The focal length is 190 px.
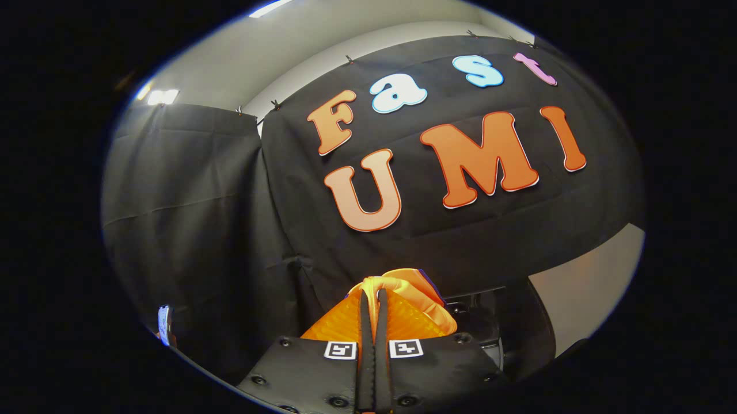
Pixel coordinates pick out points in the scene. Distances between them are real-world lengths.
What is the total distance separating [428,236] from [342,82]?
1.00 m

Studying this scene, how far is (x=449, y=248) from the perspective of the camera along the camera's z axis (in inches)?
25.98

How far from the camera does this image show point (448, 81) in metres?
0.56

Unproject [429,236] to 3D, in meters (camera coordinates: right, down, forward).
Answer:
(0.214, 0.093, 0.684)

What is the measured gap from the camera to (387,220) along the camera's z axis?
741 mm

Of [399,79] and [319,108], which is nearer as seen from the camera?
[399,79]

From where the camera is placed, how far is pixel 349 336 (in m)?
0.08

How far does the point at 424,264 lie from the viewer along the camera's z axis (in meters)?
0.71

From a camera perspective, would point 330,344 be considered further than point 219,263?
No

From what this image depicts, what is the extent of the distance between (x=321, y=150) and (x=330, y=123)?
0.543ft

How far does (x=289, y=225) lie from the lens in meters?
0.86

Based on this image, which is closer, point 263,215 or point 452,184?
point 452,184

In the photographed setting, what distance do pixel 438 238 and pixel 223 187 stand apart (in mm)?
945

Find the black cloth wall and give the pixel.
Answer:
(201,218)

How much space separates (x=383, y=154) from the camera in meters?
0.71

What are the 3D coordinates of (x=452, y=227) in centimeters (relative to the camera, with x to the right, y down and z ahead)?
(29.1, 5.6, 64.3)

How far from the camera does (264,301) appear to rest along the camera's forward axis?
636 mm

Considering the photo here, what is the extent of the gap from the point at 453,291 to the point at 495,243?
28.5 cm
